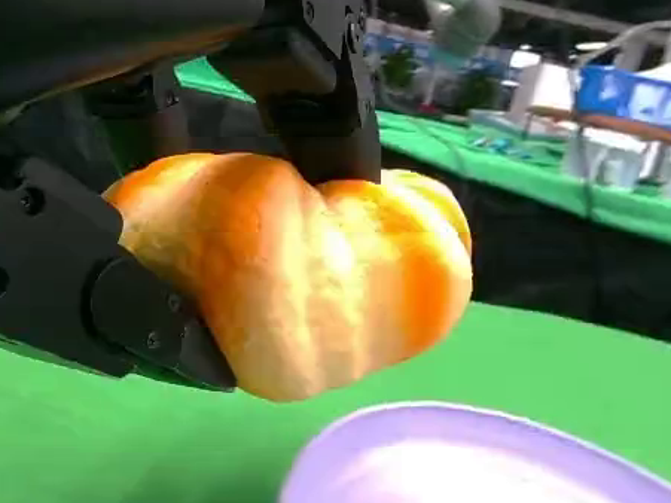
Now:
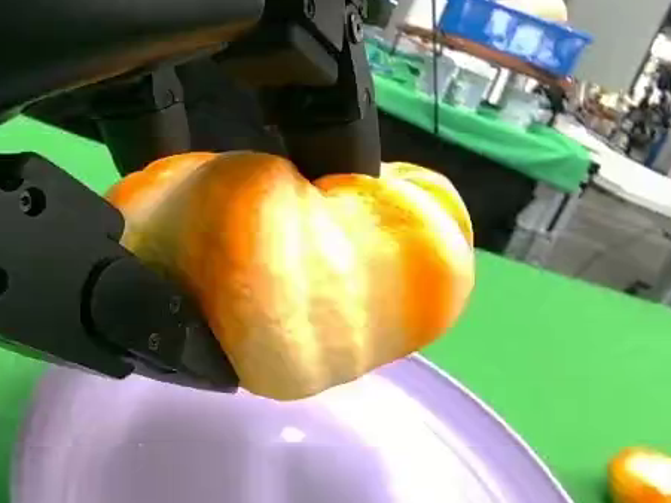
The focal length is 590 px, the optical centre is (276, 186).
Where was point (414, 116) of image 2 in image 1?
[564, 201]
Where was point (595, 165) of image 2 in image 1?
out of view
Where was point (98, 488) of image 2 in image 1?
out of view
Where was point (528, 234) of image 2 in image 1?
out of view
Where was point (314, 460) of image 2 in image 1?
out of view
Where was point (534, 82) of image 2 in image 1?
out of view
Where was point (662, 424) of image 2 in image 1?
out of view
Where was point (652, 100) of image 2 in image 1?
out of view
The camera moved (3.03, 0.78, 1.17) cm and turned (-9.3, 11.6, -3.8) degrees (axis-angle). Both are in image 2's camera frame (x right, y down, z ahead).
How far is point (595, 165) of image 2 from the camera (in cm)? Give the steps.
Same point in image 1: out of view, so can't triangulate
Depth ≈ 90.6 cm
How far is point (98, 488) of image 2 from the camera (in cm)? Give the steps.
Same point in image 1: out of view, so can't triangulate
Depth ≈ 17.8 cm
